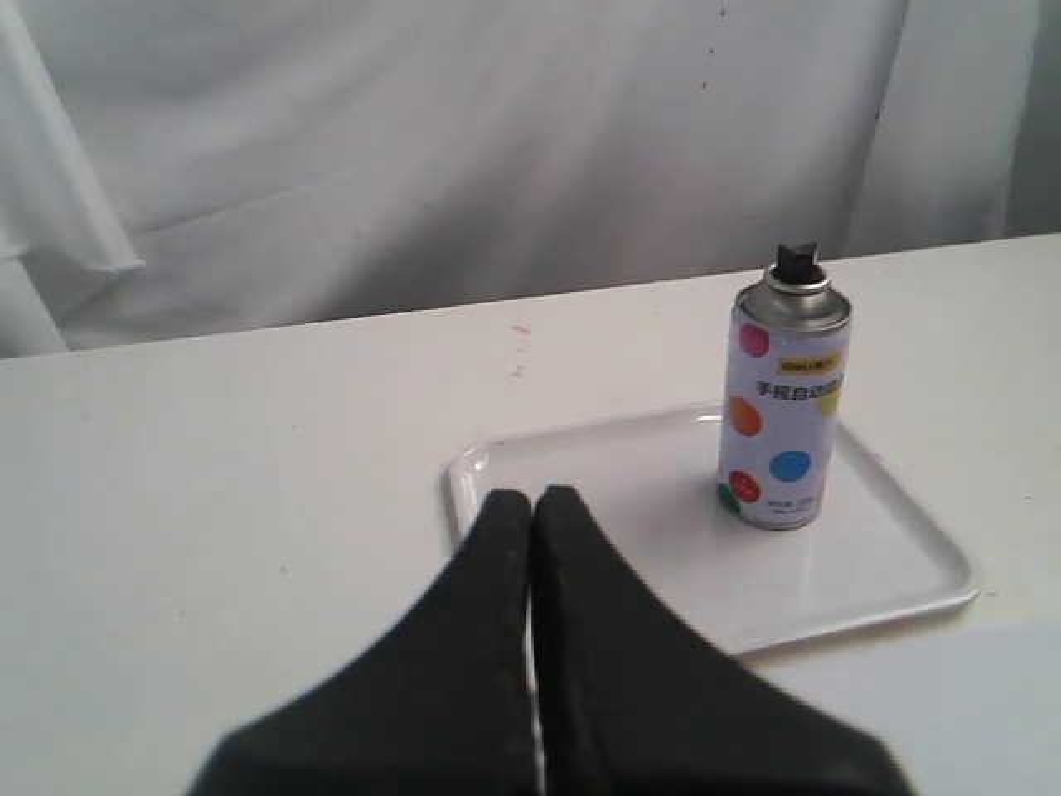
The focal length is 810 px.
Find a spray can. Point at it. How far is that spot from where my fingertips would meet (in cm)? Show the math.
Where the fingertips would meet: at (538, 578), depth ≈ 12.0 cm
Spray can: at (788, 415), depth ≈ 43.5 cm
Ahead = object depth − fingertip depth = 43.5 − 12.0 = 31.5 cm
Right of the fingertips ≈ 13.7 cm
Down from the fingertips ≈ -0.3 cm
Straight-line distance = √(ahead² + right² + down²) = √(31.5² + 13.7² + (-0.3)²) = 34.4 cm
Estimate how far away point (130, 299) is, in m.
0.82
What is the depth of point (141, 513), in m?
0.52
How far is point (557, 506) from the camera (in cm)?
10.9
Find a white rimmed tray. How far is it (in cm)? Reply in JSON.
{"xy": [877, 558], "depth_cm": 45.4}
